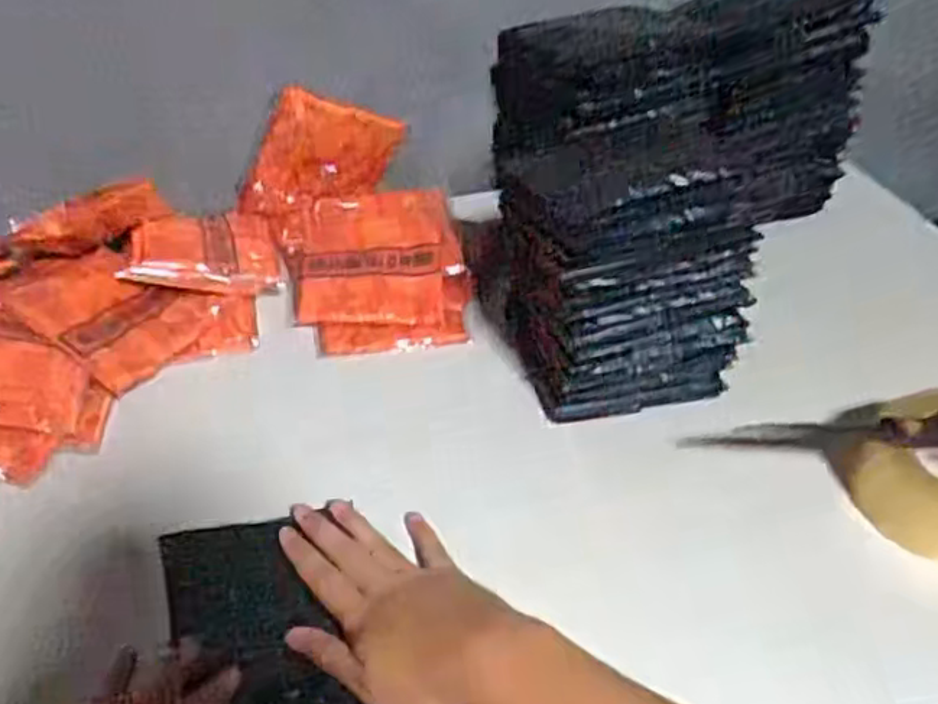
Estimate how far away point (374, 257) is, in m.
0.743
